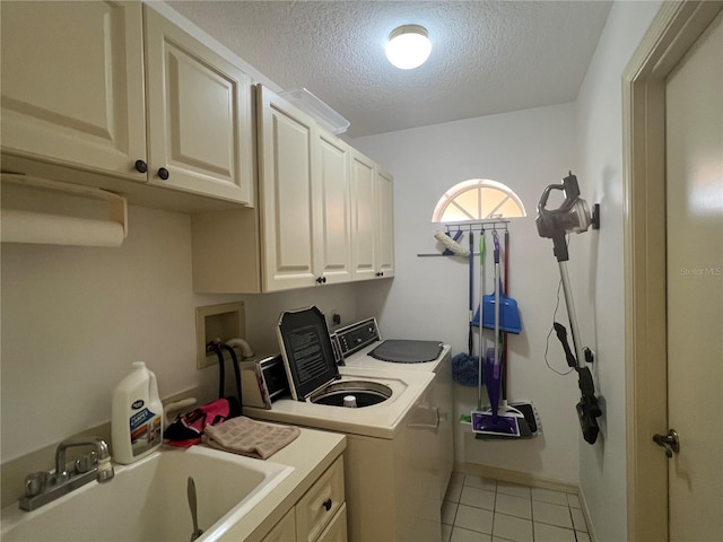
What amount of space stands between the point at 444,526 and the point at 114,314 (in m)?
2.07

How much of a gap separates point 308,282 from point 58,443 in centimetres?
98

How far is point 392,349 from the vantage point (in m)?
2.34

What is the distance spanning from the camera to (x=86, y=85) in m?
0.78

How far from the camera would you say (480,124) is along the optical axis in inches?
95.8

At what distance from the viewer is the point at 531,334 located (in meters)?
2.32

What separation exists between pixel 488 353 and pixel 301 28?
215 centimetres

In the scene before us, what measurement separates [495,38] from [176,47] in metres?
1.35

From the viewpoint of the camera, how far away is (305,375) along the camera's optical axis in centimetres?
161

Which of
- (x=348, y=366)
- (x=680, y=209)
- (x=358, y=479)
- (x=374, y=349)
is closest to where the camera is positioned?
(x=680, y=209)

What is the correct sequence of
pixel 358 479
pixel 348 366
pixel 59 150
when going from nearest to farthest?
1. pixel 59 150
2. pixel 358 479
3. pixel 348 366

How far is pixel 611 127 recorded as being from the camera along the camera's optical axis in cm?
141

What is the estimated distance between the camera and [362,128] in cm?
261

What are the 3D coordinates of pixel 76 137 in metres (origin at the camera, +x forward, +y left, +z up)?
(0.76, 0.63, 0.30)

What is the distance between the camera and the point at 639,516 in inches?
46.0

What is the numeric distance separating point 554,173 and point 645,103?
119 cm

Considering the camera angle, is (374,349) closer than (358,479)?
No

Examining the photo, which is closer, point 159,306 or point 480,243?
point 159,306

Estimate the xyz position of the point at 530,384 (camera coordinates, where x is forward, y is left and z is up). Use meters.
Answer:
(2.33, -1.15, -0.77)

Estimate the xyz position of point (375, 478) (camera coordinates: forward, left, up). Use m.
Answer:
(1.25, -0.05, -0.76)

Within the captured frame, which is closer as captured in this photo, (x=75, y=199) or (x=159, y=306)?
(x=75, y=199)

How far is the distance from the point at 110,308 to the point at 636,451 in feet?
6.05

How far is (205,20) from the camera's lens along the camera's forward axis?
1.45m
